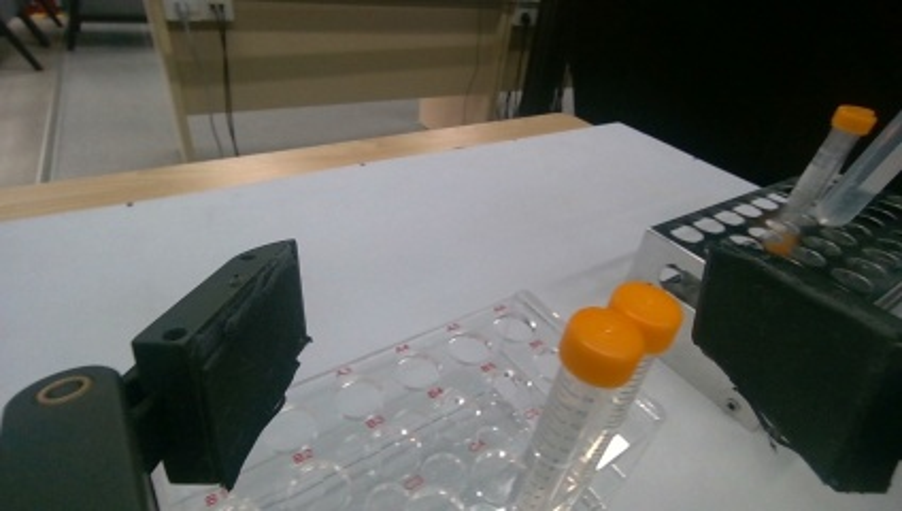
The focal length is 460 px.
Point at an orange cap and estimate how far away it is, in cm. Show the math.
Location: (603, 345)
Opposite edges: (567, 329), (634, 366)
Span in the image = √((634 − 567)² + (366 − 329)²) = 77 px
Actual span ≈ 1.9 cm
Depth = focal length × actual span ÷ span in the image = 460 × 1.9 ÷ 77 = 11.4 cm
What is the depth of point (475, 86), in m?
1.848
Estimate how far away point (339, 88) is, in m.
1.589
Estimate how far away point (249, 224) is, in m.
0.358
